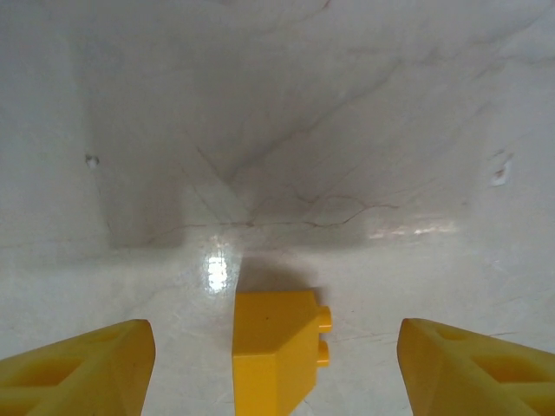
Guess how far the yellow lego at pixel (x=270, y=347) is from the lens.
0.100 meters.
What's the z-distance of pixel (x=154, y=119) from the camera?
0.104 meters.
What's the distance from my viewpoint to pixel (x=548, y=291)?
0.135 meters.
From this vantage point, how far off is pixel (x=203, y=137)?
0.107 meters.
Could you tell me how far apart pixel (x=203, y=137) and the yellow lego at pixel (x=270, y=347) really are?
0.067 meters.
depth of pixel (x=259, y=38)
0.098 meters.
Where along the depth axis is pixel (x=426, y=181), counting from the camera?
0.116 meters.
